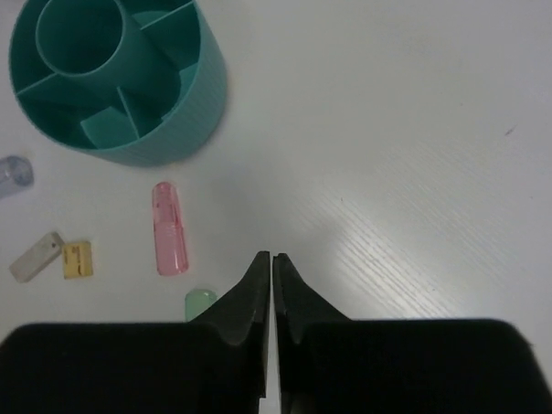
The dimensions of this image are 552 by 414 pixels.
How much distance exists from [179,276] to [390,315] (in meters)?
0.19

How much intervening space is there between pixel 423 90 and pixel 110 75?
0.25 meters

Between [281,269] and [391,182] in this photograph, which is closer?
[281,269]

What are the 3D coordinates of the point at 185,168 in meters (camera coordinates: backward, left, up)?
(-0.335, 0.085, 0.036)

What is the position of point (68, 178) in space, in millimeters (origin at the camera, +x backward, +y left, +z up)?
(-351, 204, 28)

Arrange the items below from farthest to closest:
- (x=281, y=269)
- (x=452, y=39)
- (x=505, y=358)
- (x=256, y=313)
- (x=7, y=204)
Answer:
(x=7, y=204)
(x=452, y=39)
(x=281, y=269)
(x=256, y=313)
(x=505, y=358)

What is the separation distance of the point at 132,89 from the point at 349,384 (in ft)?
0.91

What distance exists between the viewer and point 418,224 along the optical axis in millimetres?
304

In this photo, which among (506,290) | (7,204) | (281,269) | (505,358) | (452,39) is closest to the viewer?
(505,358)

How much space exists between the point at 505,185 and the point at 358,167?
0.400 ft

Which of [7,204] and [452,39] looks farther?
[7,204]

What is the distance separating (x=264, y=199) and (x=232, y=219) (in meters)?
0.03

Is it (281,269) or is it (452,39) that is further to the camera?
(452,39)

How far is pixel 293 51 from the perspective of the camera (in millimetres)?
331

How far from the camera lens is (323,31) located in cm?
32.9

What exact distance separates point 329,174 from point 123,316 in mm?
229

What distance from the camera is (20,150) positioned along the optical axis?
1.182 ft

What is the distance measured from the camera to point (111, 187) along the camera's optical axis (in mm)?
344

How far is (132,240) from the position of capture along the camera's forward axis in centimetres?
33.6

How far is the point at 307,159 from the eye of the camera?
321 mm

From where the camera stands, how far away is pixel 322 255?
1.024 ft

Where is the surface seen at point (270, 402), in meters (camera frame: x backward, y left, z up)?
(-0.307, 0.004, -0.169)

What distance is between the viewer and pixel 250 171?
0.33 meters
